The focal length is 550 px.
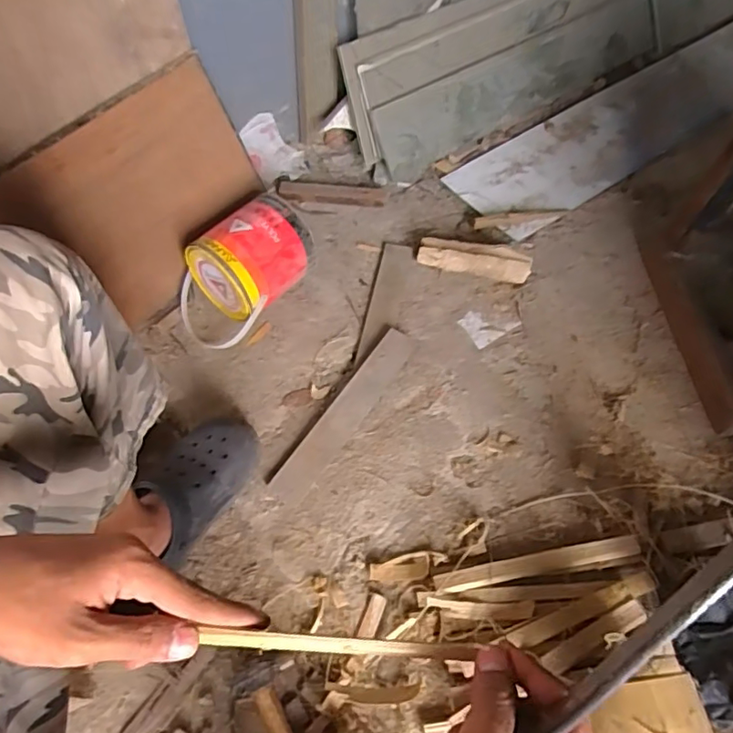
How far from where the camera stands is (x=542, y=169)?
1171 millimetres

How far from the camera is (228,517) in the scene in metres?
0.780

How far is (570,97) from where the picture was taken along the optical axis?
1.328 m

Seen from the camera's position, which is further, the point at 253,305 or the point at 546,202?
the point at 546,202

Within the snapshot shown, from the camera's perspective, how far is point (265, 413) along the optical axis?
0.834 meters

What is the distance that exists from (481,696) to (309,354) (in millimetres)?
660

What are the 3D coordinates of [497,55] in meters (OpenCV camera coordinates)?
(0.274, -0.668, 1.184)

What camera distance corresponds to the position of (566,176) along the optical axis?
45.98 inches

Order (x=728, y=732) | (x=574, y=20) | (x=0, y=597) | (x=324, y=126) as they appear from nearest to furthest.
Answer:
(x=0, y=597), (x=728, y=732), (x=324, y=126), (x=574, y=20)

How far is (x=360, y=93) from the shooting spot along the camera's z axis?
103.7cm

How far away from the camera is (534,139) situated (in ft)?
4.041

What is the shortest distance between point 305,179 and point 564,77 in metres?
0.693

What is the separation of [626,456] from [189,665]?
2.218 ft

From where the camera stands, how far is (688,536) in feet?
2.487

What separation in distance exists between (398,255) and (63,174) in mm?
564

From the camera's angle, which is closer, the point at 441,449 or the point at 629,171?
the point at 441,449

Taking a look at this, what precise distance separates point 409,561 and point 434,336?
14.65 inches

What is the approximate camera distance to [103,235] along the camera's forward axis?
821mm

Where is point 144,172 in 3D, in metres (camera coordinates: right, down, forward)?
(-0.354, -0.306, 0.839)

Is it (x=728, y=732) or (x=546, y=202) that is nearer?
(x=728, y=732)

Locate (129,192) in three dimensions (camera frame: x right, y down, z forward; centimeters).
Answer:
(-37.5, -27.3, 83.4)

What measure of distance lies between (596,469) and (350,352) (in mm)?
411

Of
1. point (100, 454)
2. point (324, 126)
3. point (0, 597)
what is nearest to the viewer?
point (0, 597)
